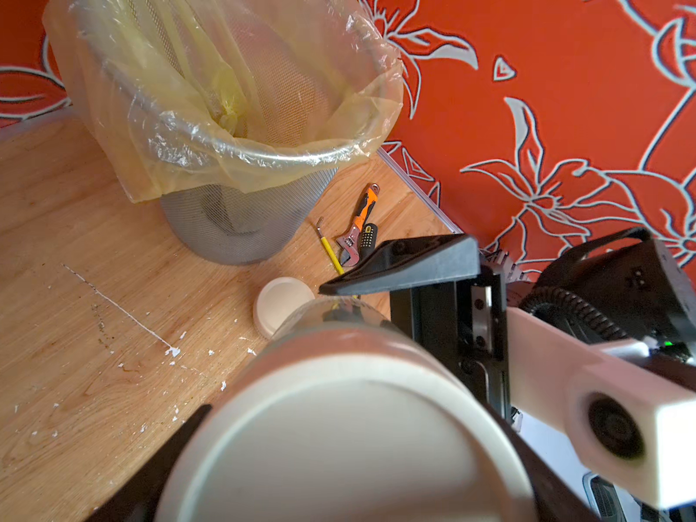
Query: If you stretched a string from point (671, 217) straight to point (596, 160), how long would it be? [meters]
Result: 0.152m
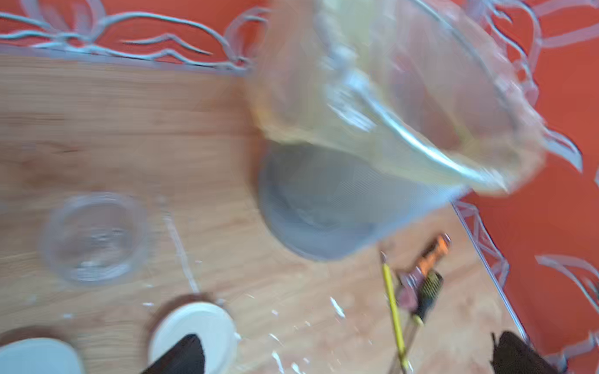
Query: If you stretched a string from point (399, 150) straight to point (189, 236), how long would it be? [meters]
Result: 0.295m
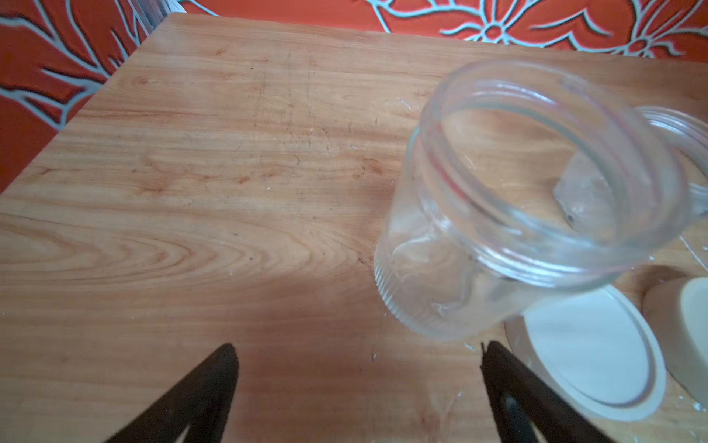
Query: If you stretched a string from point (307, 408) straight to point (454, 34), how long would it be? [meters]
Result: 0.454m
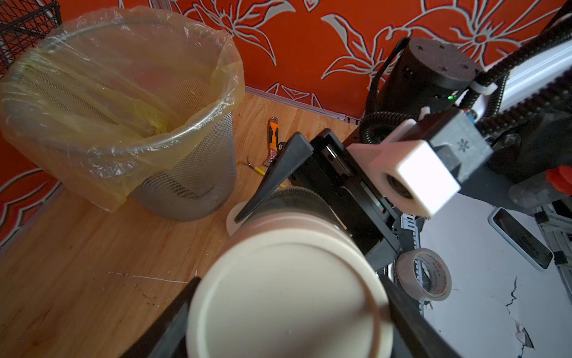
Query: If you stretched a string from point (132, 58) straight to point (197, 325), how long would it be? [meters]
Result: 0.445m
